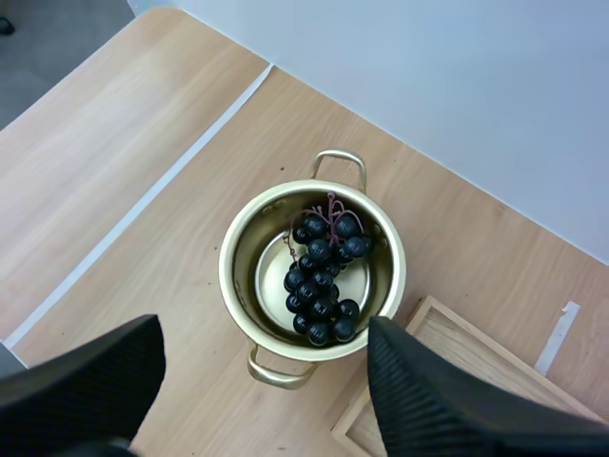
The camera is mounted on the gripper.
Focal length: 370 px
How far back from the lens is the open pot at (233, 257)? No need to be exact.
0.34 m
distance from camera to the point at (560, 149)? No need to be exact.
0.31 m
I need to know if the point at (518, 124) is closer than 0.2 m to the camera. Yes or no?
No
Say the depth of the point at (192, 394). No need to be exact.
0.36 m
